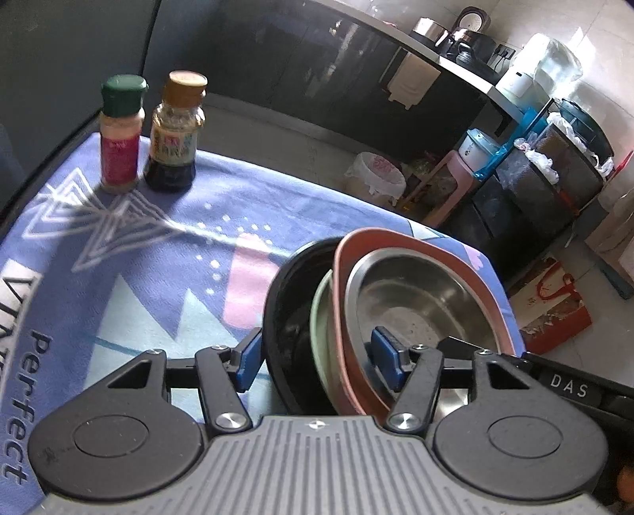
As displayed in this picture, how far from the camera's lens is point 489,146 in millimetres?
981

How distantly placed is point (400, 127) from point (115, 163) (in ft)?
5.072

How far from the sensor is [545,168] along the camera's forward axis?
0.661 meters

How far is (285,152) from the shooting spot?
135.5cm

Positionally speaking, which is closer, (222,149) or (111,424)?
(111,424)

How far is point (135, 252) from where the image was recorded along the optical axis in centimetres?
18.8

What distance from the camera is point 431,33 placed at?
1206 mm

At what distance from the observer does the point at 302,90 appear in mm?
1331

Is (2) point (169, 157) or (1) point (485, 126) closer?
(2) point (169, 157)

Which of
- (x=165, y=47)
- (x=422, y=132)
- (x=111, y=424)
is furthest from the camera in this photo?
(x=422, y=132)

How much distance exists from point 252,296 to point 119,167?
15.5 cm

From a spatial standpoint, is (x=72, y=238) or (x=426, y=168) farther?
(x=426, y=168)

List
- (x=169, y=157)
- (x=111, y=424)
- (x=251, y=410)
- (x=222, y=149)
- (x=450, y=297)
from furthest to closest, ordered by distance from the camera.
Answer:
1. (x=222, y=149)
2. (x=169, y=157)
3. (x=450, y=297)
4. (x=251, y=410)
5. (x=111, y=424)

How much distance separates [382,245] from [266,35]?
1420 mm

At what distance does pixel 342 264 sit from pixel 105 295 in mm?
155

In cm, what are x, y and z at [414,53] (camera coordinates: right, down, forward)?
(47.6, -103.8, 113.0)

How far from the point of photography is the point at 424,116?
137.7cm

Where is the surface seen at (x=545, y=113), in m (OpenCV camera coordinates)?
(0.813, -0.540, 0.719)

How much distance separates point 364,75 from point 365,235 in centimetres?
143.8

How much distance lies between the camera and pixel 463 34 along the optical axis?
1.075 metres

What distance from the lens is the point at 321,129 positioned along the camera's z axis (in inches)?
59.46

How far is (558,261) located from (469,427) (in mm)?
1136

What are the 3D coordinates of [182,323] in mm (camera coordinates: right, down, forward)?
(-87, 38, 177)
